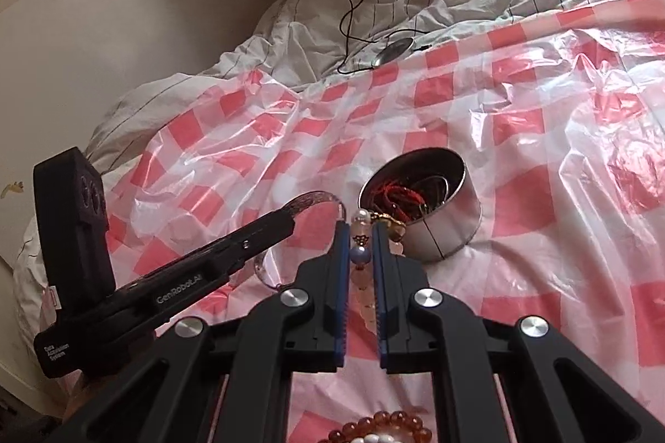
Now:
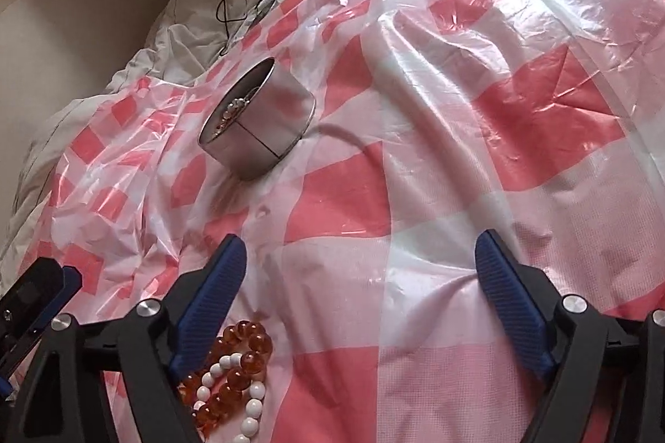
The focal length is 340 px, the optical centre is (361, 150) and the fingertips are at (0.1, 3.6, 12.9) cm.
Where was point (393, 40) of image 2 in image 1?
[580, 193]
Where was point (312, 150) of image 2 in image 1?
[488, 271]
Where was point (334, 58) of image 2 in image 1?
[510, 173]
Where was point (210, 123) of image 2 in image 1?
[371, 187]
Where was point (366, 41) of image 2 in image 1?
[554, 179]
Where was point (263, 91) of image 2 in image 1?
[458, 194]
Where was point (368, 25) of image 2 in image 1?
[553, 158]
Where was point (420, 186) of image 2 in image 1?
[585, 340]
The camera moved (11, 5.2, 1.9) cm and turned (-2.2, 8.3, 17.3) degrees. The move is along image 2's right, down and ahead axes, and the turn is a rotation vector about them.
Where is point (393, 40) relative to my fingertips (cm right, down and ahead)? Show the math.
In image 1: (580, 193)
Lens distortion: too large to triangulate
Estimated depth: about 21.3 cm
Right of the camera: about 2.1 cm
Down from the camera: about -7.2 cm
From the fingertips = (right, down, depth) - fingertips = (2.1, -7.2, 21.3) - (0.1, 3.6, 12.9) = (2.0, -10.8, 8.4) cm
If I closed now, would that point be between the fingertips? no
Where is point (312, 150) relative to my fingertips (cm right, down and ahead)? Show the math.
In image 1: (488, 271)
Lens distortion: too large to triangulate
Estimated depth: about 21.7 cm
Right of the camera = (x - centre x) * depth / focal length = (312 - 361) * 21.7 / 340 = -3.1 cm
Down from the camera = (y - centre y) * depth / focal length = (150 - 150) * 21.7 / 340 = 0.0 cm
From the fingertips = (right, down, depth) - fingertips = (-3.1, 0.0, 21.7) - (0.1, 3.6, 12.9) = (-3.2, -3.6, 8.8) cm
If I closed now, would that point be between the fingertips? no
